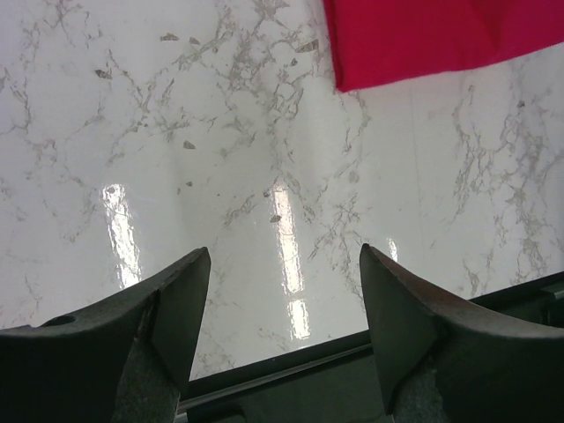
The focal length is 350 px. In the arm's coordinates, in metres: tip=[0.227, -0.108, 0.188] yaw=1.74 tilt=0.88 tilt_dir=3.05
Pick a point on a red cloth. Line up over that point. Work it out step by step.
Red cloth: at (386, 41)
Where the gripper would land: (227, 225)
Error right in the picture: about 0.155 m
Error up in the picture: about 0.178 m
Picture right, in the arm's axes = (cos(yaw), sin(yaw)) = (cos(1.74), sin(1.74)) = (-0.168, 0.986)
Picture up, in the arm's axes = (-sin(yaw), cos(yaw)) = (-0.986, -0.168)
Move = error right * picture right + error up * picture up = 0.155 * (-0.168, 0.986) + 0.178 * (-0.986, -0.168) = (-0.202, 0.123) m
New position = tip + move = (0.227, -0.108) + (-0.202, 0.123) = (0.025, 0.015) m
Distance to move = sqrt((-0.202)^2 + 0.123^2) = 0.237 m
Already lined up (within 0.02 m)? 0.237 >= 0.02, so no
